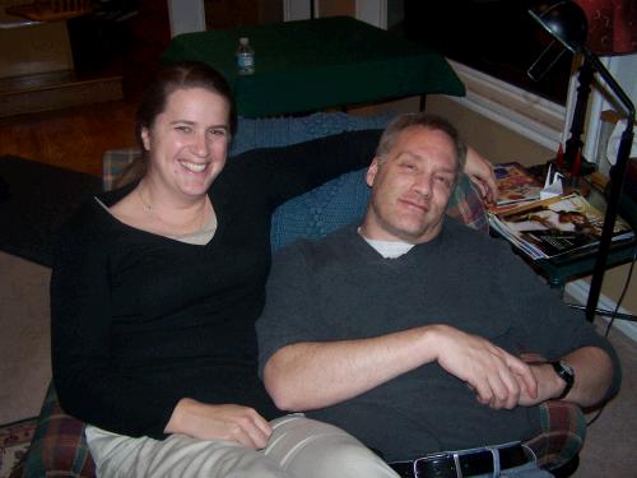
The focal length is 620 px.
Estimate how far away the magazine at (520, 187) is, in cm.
200.4
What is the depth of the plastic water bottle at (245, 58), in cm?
291.8
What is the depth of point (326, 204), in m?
1.673
